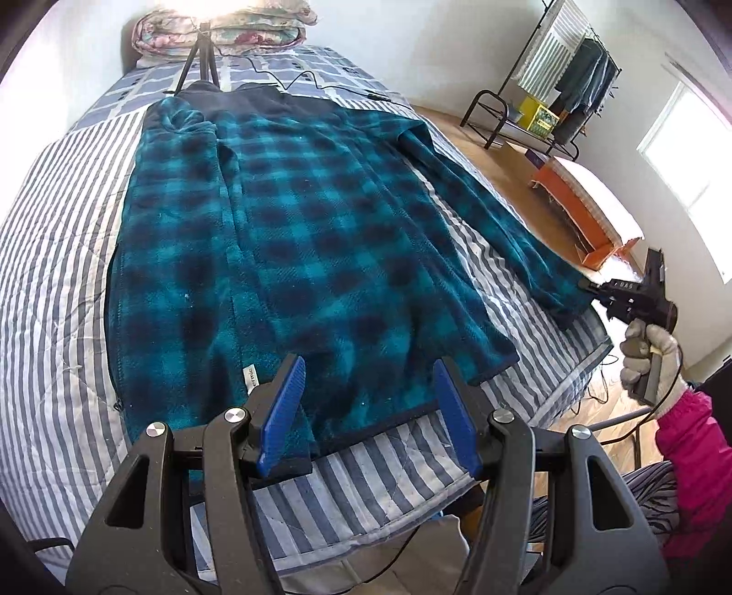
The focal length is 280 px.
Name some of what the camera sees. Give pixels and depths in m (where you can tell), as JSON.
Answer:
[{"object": "striped bed", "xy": [60, 256]}, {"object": "tripod", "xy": [203, 50]}, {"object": "clothes rack", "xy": [562, 77]}, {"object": "orange bench", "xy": [581, 201], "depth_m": 1.329}, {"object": "folded floral quilt", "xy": [219, 27]}]

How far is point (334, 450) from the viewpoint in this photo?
0.192 metres

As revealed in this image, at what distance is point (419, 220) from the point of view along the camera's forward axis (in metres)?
0.358

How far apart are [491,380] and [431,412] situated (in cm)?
9.0

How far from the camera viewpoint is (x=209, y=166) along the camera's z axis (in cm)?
28.8

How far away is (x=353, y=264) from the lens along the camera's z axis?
0.285 meters

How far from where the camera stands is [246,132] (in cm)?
37.6

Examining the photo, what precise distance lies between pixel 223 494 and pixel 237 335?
160mm

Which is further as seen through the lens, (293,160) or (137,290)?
(293,160)

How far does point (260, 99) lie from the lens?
44.7 cm

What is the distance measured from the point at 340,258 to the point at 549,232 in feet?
5.211

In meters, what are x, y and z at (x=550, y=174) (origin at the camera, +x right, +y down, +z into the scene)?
(1.243, -0.786, 1.484)

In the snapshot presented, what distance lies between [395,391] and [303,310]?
0.106 m

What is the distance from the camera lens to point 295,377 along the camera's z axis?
0.104m

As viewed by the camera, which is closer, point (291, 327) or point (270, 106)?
point (291, 327)

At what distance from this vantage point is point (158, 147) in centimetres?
27.7

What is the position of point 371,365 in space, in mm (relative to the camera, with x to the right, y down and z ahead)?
(5, 62, 233)

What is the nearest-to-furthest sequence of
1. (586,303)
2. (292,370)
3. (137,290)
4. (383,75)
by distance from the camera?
(292,370) → (137,290) → (586,303) → (383,75)
